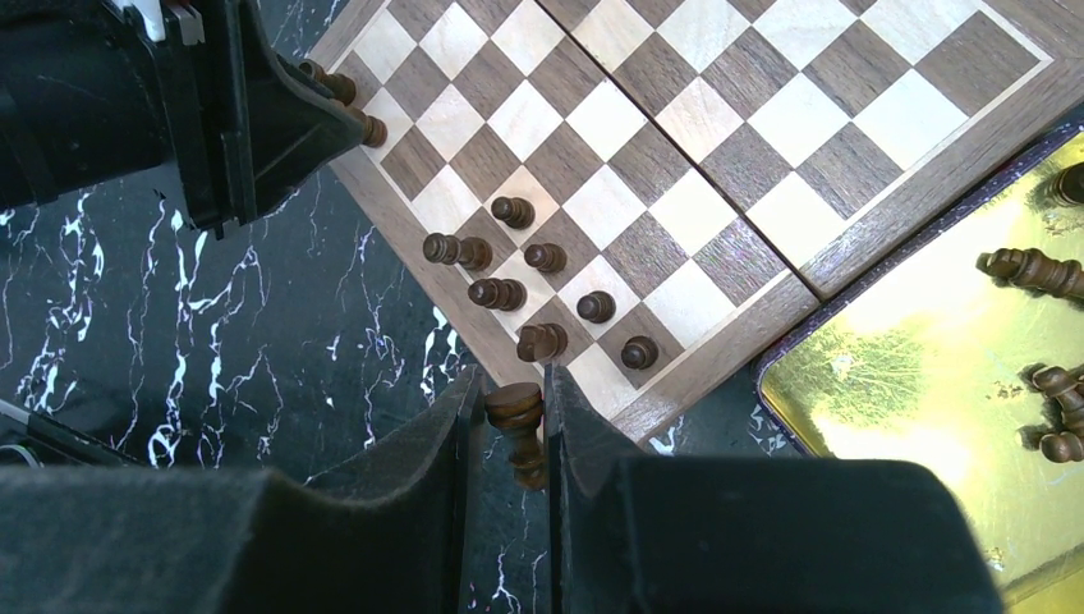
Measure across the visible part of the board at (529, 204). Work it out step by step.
Real size ≈ 14.1 cm
Opposite edges: (431, 296), (635, 106)
Size in pixels = √((635 − 431)² + (296 − 106)²) = 279 px
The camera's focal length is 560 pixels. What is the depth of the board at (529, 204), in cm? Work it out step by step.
Distance from the camera = focal length × real size / size in pixels = 560 × 14.1 / 279 = 28.3 cm
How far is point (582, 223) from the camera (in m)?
0.27
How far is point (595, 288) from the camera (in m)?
0.27
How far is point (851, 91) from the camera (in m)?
0.23
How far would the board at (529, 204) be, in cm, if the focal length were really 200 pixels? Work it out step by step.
Distance from the camera = focal length × real size / size in pixels = 200 × 14.1 / 279 = 10.1 cm
